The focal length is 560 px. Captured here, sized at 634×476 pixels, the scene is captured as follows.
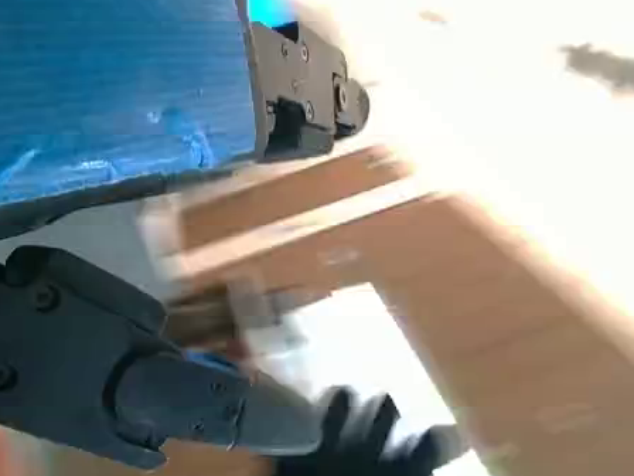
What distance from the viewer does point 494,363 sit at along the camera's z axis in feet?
9.010

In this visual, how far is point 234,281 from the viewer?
12.376 feet

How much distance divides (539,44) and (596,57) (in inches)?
16.13

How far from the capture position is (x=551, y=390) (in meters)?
2.548

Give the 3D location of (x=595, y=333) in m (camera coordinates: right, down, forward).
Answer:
(1.359, 0.473, 2.807)

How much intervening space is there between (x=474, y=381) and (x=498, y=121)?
1.966 meters

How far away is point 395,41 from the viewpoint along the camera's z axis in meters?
4.725

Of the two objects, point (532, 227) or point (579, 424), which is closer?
point (579, 424)

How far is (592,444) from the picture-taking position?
7.496 ft

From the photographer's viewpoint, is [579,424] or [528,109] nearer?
[579,424]

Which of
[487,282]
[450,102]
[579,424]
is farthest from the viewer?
[450,102]

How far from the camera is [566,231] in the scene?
356.0cm

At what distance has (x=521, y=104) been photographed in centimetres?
365.6

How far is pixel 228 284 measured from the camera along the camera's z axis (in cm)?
375.3

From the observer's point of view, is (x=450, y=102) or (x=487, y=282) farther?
(x=450, y=102)

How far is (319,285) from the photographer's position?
11.697ft

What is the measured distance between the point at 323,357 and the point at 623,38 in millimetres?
2175

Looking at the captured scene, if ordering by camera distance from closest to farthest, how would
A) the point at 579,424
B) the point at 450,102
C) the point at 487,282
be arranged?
the point at 579,424 < the point at 487,282 < the point at 450,102

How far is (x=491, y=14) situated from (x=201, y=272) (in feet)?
8.346

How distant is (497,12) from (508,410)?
8.031ft

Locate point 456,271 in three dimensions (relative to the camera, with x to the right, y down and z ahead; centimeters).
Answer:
(83.2, 20.5, 341.9)

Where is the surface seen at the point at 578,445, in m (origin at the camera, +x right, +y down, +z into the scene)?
(1.059, 0.846, 2.288)

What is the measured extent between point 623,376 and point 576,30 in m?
1.803
